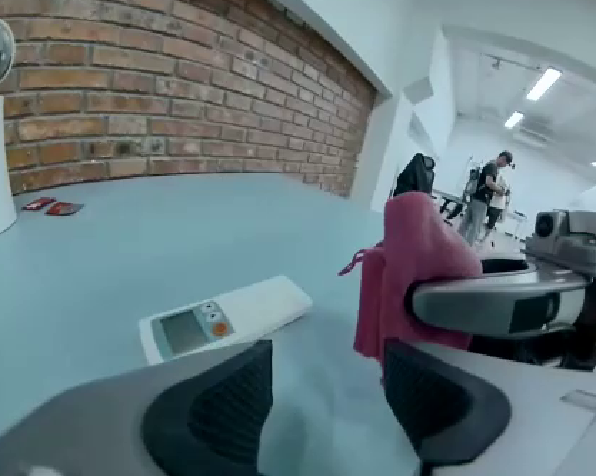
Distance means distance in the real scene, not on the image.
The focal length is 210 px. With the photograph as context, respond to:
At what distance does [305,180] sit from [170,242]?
95.2 centimetres

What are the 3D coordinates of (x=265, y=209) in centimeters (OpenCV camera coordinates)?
(-7.8, -6.7, 50.7)

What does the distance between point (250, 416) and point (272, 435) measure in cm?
8.0

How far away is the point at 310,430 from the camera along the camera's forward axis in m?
0.123

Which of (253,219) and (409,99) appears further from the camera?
(409,99)

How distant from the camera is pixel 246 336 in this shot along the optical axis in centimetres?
18.3

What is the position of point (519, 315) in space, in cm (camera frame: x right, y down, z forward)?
(11.0, 4.0, 7.2)

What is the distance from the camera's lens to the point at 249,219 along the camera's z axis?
0.439 m

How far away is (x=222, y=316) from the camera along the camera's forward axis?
194 millimetres

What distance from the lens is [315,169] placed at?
1.204 m

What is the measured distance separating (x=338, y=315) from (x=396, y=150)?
1.733m

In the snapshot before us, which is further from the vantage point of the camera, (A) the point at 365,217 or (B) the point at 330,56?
(B) the point at 330,56

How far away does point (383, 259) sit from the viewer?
0.131 metres

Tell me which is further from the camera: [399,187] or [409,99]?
[399,187]

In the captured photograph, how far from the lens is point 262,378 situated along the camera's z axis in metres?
0.080

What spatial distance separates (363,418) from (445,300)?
116 mm

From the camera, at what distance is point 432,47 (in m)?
1.053

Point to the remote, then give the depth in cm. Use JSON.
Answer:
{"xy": [226, 320], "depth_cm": 19.1}
